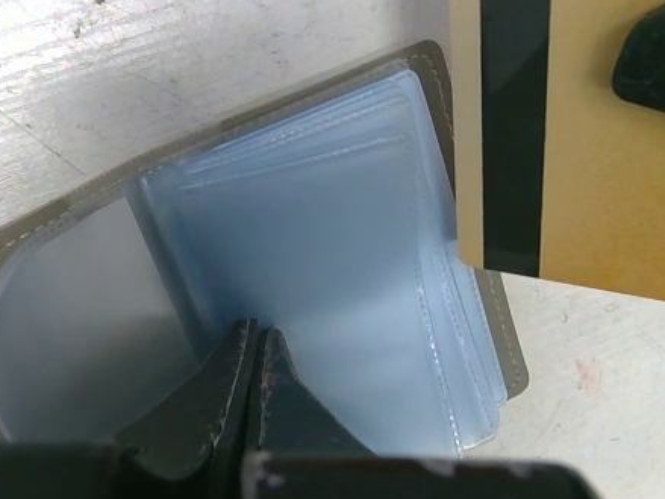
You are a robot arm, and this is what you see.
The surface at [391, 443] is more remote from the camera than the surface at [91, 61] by 4.3 cm.
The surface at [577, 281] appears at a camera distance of 12.8 cm.
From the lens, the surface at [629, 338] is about 20.1 cm away.
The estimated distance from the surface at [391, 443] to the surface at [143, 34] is 12.4 cm.
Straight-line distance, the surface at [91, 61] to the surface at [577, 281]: 11.4 cm.
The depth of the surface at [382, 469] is 3.3 cm.
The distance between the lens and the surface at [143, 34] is 12.9 cm.
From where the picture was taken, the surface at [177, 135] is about 13.6 cm away.
